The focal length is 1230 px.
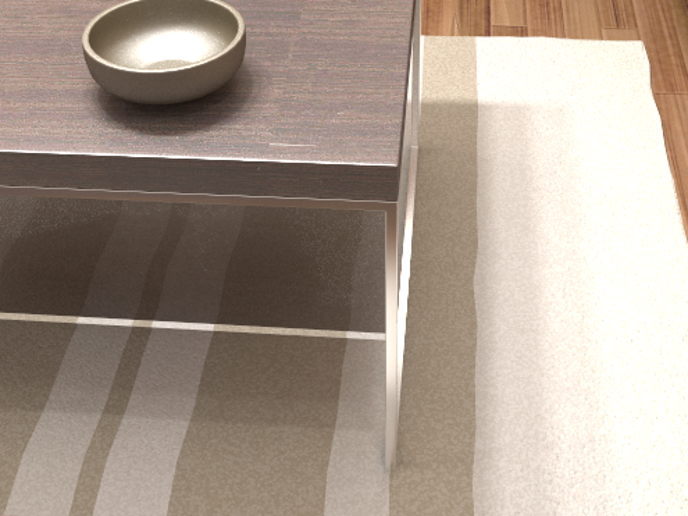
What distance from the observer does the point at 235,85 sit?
1.67 m

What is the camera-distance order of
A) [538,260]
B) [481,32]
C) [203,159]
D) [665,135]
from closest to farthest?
1. [203,159]
2. [538,260]
3. [665,135]
4. [481,32]

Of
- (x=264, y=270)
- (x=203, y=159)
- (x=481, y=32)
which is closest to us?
(x=203, y=159)

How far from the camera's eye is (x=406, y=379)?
2.01m

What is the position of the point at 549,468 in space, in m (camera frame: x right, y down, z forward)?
(0.30, 0.31, 1.86)

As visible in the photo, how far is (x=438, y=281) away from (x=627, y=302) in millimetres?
323

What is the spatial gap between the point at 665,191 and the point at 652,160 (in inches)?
4.0

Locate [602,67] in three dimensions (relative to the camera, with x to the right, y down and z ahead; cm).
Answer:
(57, -42, 274)

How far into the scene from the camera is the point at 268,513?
1.81 meters

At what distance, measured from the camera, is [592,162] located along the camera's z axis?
247cm

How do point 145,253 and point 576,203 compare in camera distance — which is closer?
point 145,253

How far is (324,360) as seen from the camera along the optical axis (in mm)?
2042

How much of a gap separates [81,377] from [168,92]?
648mm

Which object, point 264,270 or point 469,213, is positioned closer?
point 264,270

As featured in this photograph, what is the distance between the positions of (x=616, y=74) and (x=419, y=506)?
128 cm

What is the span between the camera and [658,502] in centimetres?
181

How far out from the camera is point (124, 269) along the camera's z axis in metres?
1.82

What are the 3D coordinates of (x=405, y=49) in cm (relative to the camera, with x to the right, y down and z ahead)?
(9, -30, 173)

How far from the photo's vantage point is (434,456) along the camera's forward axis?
6.17 feet

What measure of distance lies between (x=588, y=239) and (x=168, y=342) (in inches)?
30.9

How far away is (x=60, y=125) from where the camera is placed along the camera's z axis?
1.60 m

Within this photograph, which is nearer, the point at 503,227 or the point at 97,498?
the point at 97,498

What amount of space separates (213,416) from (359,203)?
0.55 meters
